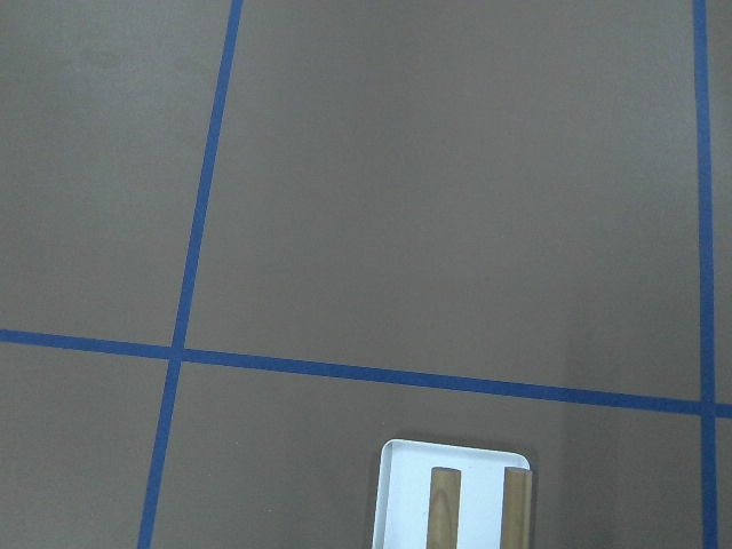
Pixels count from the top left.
What's the z-distance of the surface at (491, 23) from the camera, in centimeters?
45.2
What's the z-distance of the surface at (241, 263) from the camera, in centimeters?
42.6
What's the z-distance of the surface at (227, 526) from the camera, in centimeters?
38.9
What's the z-distance of the surface at (213, 169) from the camera, in centimeters?
44.4
